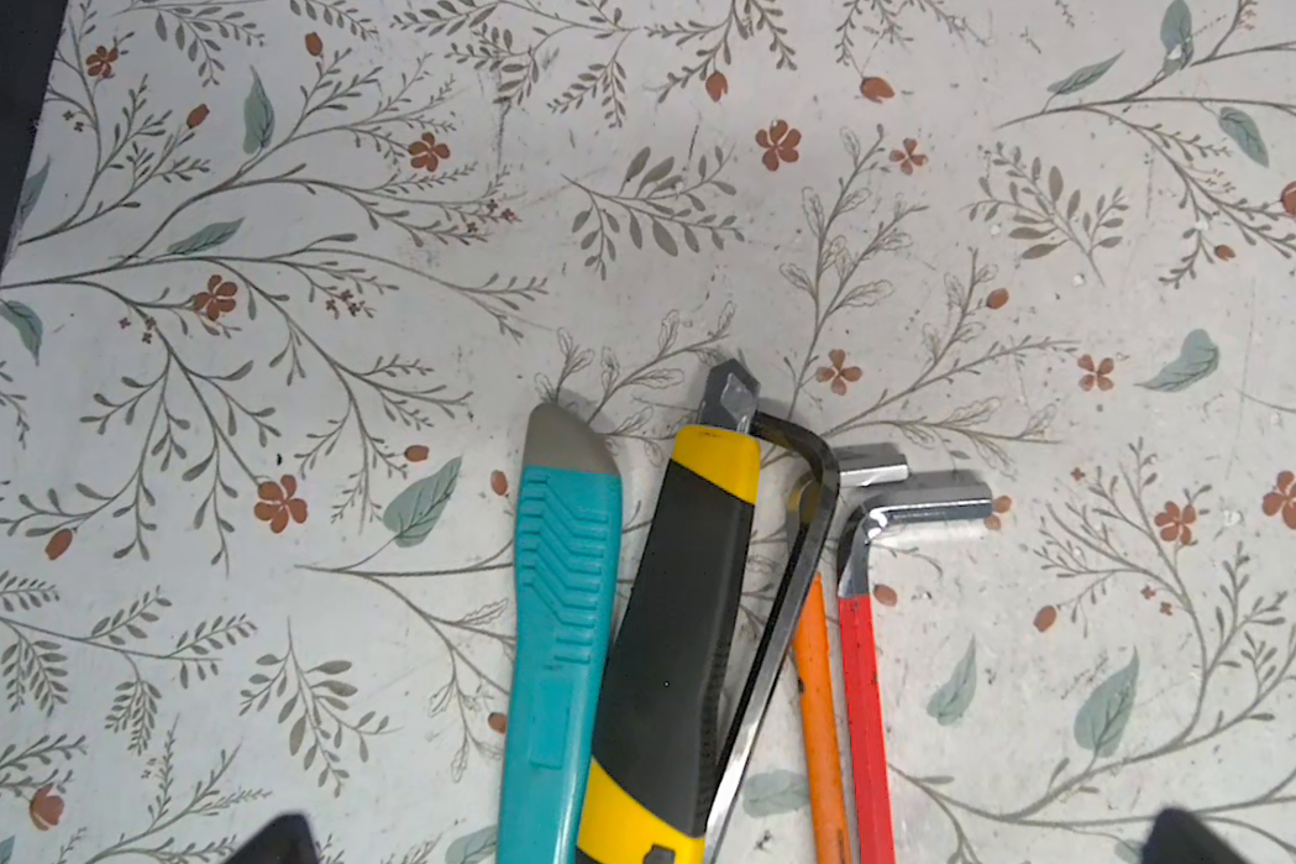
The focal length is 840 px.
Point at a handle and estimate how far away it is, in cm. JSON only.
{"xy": [869, 758], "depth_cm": 25.0}
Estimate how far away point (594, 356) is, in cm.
29.0
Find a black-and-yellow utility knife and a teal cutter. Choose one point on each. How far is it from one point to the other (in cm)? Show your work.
Black-and-yellow utility knife: at (639, 855), depth ≈ 23.8 cm
Teal cutter: at (572, 504), depth ≈ 26.5 cm
Offset across the image ≈ 9.3 cm
Depth offset = 26.5 − 23.8 = 2.7 cm
Straight-line distance = √(offset across the image² + depth offset²) = √(9.3² + 2.7²) = 9.7 cm
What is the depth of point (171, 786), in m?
0.273
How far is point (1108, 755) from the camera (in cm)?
25.3
